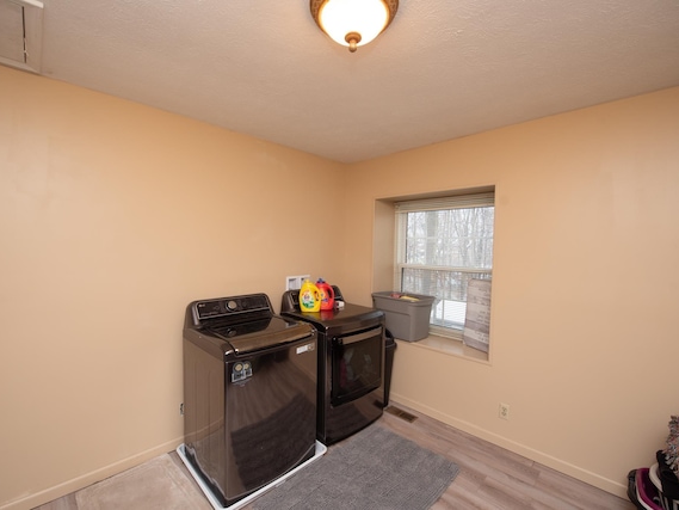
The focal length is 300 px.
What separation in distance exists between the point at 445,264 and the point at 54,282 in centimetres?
287

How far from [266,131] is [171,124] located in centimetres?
66

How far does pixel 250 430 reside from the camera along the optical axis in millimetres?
1674

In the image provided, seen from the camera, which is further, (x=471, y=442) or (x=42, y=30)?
(x=471, y=442)

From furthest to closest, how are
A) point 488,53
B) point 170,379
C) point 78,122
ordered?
point 170,379 > point 78,122 > point 488,53

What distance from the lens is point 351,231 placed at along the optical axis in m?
3.23

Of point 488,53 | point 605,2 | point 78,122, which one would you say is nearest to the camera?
point 605,2

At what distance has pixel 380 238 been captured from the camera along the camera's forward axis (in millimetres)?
3102

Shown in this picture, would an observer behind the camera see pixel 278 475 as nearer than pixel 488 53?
No

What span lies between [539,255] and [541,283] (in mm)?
193

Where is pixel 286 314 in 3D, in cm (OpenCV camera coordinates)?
(-44, 49, 252)

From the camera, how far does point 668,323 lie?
168cm

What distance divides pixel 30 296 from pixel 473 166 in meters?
2.92

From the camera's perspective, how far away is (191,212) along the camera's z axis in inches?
84.0

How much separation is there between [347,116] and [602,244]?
5.78 feet

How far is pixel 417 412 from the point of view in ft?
8.78

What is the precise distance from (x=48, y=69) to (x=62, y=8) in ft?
1.89

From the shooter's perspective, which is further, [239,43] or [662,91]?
[662,91]

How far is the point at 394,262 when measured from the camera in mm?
3290

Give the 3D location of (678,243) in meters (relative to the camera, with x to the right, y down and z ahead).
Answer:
(1.80, -0.06, 1.66)

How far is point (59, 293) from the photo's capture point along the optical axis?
165cm

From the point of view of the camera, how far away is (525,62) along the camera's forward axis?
57.3 inches

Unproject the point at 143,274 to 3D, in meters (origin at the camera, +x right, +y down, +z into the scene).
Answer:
(-1.27, 0.12, 1.94)
